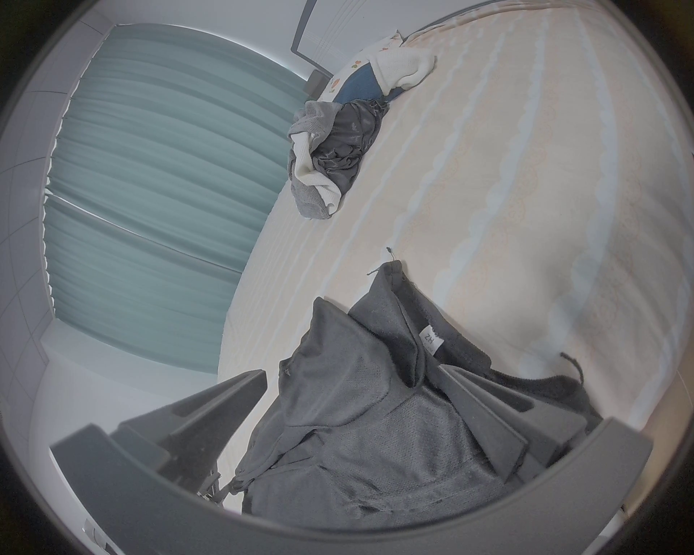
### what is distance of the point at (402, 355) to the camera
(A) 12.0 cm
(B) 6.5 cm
A

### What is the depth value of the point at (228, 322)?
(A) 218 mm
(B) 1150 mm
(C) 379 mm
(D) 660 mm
B

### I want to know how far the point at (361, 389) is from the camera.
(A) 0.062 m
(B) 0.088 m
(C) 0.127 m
C

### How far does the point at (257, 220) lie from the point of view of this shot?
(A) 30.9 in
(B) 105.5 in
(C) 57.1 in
C

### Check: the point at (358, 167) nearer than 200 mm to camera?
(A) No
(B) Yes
A

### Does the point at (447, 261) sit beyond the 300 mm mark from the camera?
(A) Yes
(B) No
B

